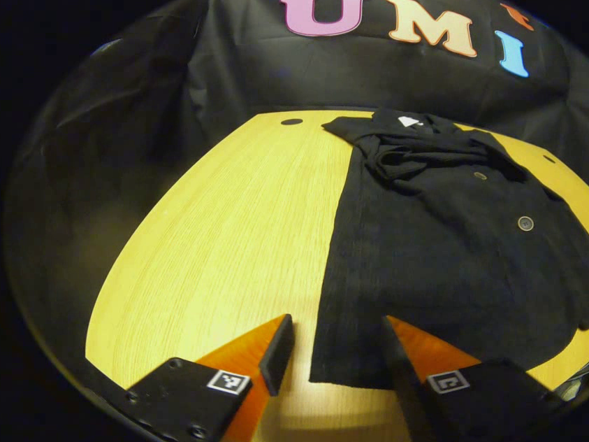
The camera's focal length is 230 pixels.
* **camera depth of pixel (420,240):** 166 millimeters
* **pixel (257,124) depth from viewpoint:** 511 millimeters
* **viewer distance to pixel (214,189):** 281 millimeters
* **pixel (419,182) distance to camera:** 215 millimeters
